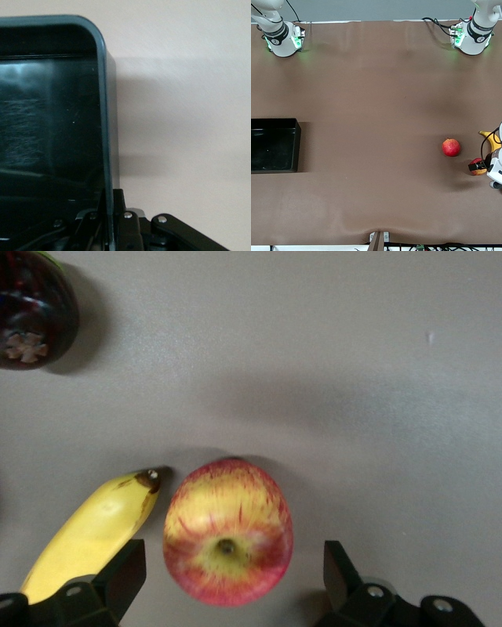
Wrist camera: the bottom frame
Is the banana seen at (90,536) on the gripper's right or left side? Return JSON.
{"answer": "left"}

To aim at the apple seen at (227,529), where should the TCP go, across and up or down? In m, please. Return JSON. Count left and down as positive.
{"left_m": 0.002, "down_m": -0.024}

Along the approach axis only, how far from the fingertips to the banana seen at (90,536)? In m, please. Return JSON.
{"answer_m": 0.009}

